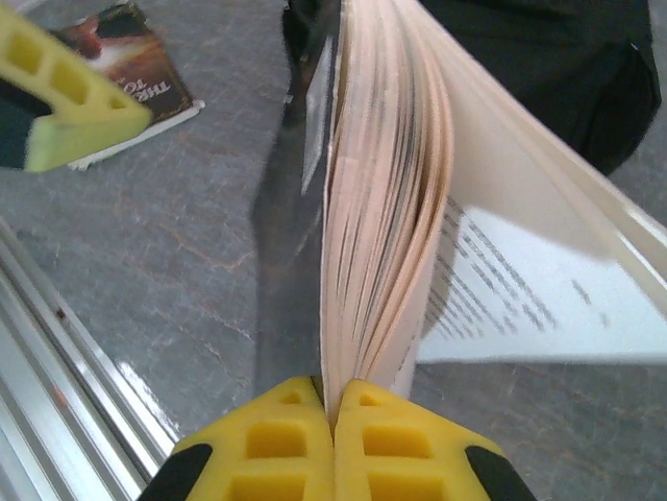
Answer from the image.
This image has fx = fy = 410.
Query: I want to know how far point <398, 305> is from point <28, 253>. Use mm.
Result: 427 millimeters.
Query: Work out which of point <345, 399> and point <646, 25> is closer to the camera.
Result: Point <345, 399>.
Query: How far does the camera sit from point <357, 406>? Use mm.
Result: 77 millimeters.
